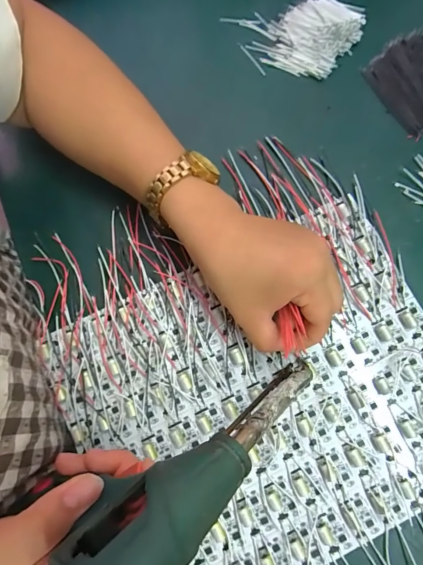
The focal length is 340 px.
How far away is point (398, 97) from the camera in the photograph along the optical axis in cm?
31.4

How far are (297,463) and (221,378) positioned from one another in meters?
0.08

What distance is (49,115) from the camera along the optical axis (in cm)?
27.6

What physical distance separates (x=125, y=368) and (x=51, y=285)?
0.10 meters

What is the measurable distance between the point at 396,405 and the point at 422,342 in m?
0.05

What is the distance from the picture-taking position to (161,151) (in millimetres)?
256

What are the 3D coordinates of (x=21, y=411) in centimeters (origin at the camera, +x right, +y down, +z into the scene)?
(-10.5, 7.4, 19.1)

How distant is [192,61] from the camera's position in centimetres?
40.1

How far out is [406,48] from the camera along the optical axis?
0.33 metres

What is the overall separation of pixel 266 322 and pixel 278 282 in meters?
0.04

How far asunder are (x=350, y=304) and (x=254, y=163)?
0.491 feet

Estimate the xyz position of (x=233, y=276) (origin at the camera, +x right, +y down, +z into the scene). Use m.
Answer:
(0.015, -0.002, 0.212)

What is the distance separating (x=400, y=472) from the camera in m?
0.22

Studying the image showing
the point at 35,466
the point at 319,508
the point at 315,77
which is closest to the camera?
the point at 35,466

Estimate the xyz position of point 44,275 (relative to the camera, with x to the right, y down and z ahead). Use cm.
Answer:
(-13.7, -0.2, 29.6)

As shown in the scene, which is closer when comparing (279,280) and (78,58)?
(279,280)

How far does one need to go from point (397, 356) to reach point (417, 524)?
0.12 metres

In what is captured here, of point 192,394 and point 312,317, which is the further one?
point 192,394

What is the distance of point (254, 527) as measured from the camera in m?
0.22

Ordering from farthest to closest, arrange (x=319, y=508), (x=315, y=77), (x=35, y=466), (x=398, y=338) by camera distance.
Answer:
(x=315, y=77)
(x=398, y=338)
(x=319, y=508)
(x=35, y=466)

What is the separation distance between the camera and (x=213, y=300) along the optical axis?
0.28m

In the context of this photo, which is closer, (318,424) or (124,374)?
(318,424)

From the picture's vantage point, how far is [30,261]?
301 millimetres
